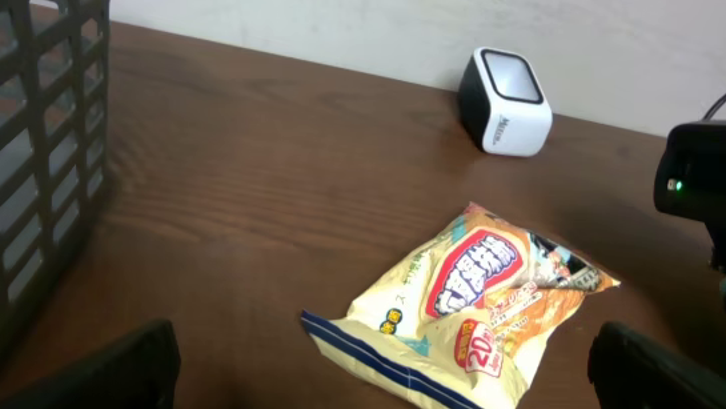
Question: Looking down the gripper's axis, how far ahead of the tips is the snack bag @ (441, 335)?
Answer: 12.0cm in the pointing direction.

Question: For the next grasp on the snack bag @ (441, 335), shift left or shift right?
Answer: The answer is right.

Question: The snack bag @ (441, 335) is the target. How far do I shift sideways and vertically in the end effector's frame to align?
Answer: Move 3.6cm to the right and 11.5cm down.

